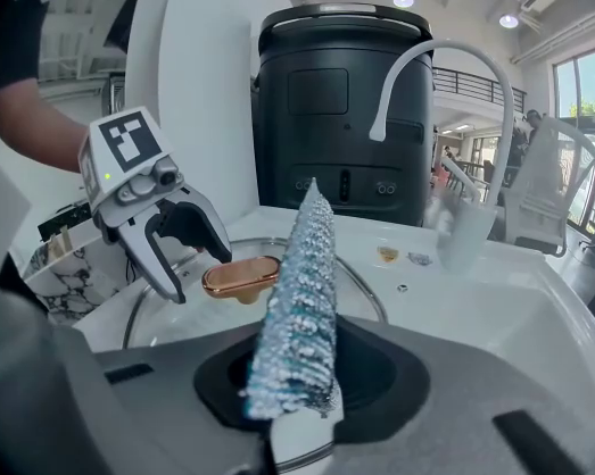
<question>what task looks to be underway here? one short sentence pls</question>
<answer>Someone seems to be using hand-held grippers to handle a glass lid with a copper-coloured handle at a white sink.</answer>
<question>How far into the scene is the surface at x=182, y=175, counting from the camera, in cm? No need to be exact. Tell me briefly.</question>
<answer>The depth is 18 cm.</answer>
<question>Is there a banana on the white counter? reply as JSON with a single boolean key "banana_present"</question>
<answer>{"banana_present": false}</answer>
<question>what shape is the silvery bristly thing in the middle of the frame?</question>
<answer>a tall, narrow cone</answer>
